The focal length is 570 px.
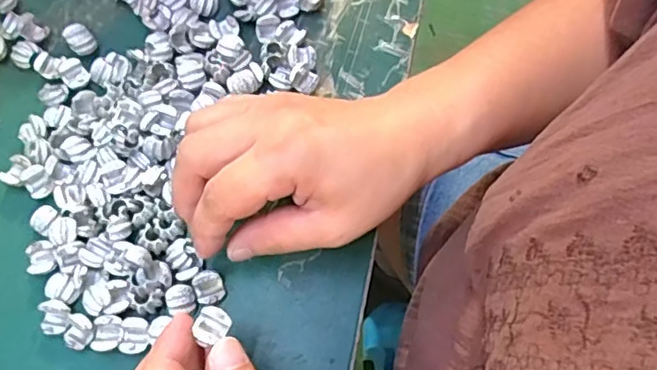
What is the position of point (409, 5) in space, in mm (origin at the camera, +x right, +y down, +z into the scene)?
(50, -112, 358)

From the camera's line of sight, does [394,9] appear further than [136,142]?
Yes

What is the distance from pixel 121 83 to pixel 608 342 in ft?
0.905

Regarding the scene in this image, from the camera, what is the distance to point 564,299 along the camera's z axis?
7.48 inches

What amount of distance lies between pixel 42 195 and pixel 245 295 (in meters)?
0.124

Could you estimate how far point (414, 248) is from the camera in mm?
522

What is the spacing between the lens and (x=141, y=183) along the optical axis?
0.304 m

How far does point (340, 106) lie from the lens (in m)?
0.267

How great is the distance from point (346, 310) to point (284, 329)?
0.033m

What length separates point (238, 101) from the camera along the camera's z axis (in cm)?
26.9

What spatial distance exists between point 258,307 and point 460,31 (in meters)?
1.038

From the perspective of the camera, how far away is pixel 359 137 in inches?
9.69

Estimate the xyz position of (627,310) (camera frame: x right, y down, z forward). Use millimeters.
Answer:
(90, 38, 174)

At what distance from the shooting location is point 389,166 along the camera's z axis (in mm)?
250

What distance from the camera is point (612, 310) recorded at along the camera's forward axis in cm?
17.7

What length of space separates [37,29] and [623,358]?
0.348 meters

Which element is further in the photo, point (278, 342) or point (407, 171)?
point (278, 342)

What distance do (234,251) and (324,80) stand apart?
0.122 metres

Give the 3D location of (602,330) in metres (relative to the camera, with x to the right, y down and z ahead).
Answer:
(0.085, 0.045, 0.178)

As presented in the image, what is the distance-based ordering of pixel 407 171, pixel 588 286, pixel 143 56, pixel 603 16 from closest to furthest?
pixel 588 286
pixel 407 171
pixel 603 16
pixel 143 56

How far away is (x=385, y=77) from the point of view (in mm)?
343

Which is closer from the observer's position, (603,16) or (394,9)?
(603,16)

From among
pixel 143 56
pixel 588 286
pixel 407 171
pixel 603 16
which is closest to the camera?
pixel 588 286
